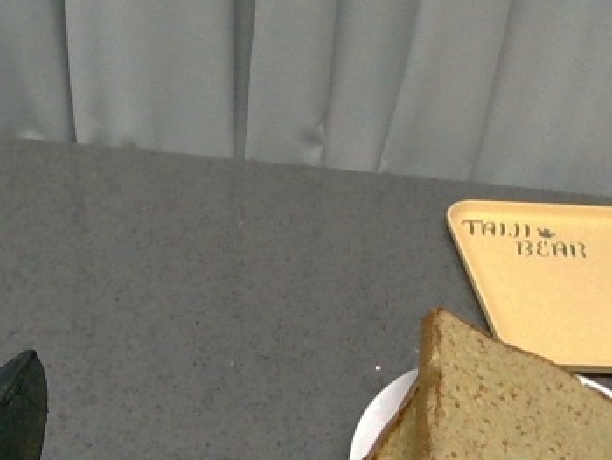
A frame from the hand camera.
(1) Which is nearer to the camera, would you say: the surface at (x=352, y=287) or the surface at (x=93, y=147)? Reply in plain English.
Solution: Looks like the surface at (x=352, y=287).
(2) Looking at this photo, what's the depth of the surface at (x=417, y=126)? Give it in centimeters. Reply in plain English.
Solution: About 70.7 cm.
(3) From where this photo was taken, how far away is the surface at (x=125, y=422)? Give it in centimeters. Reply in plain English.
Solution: It's about 42.2 cm away.
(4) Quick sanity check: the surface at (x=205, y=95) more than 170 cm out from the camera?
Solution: nope
